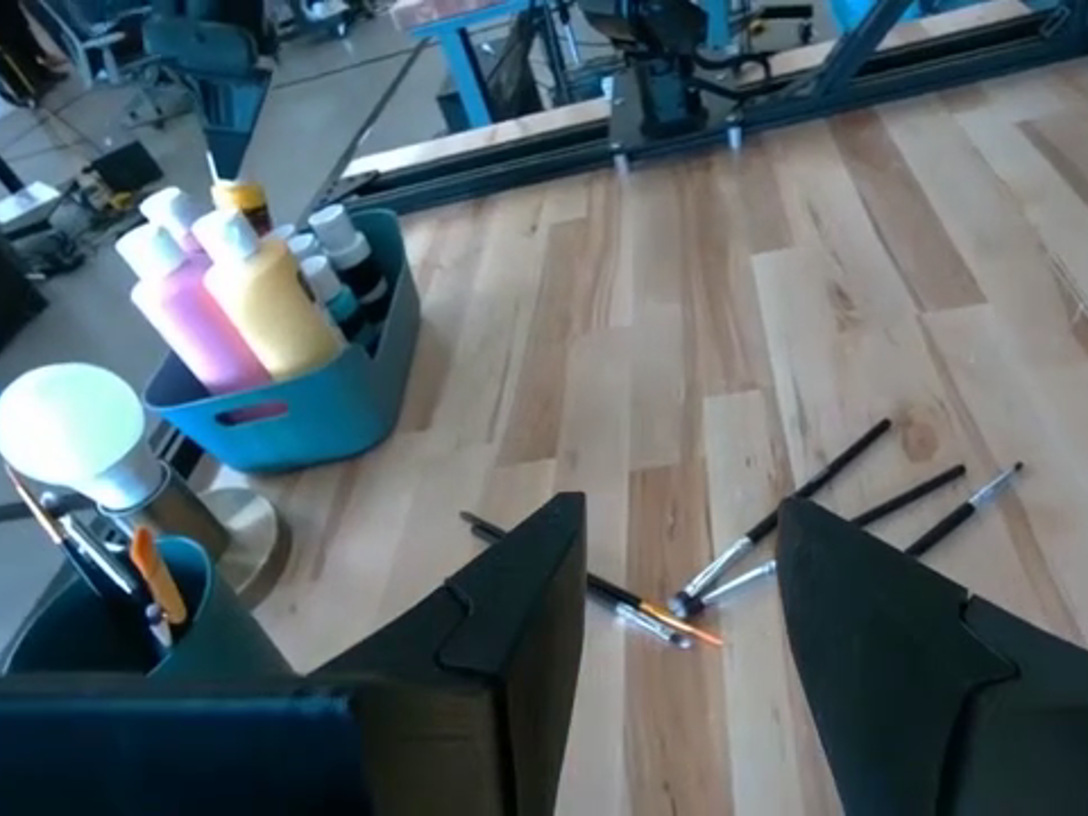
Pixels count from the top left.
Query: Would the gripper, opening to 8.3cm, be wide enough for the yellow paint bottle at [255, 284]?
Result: Yes
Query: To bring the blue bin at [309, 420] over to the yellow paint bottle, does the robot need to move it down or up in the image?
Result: Up
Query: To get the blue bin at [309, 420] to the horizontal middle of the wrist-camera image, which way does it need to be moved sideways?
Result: Right
